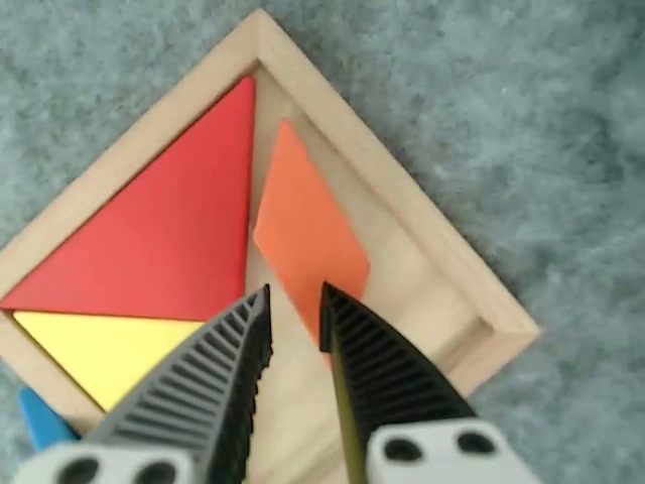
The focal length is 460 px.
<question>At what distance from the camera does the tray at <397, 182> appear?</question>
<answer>0.121 meters</answer>
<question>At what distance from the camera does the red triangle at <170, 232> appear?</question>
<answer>0.120 meters</answer>
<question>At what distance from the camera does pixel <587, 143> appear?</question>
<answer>0.109 meters</answer>
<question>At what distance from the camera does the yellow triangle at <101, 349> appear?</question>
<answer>0.125 meters</answer>
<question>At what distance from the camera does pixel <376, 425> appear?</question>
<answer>0.080 meters</answer>
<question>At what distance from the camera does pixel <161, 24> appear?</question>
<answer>0.120 meters</answer>
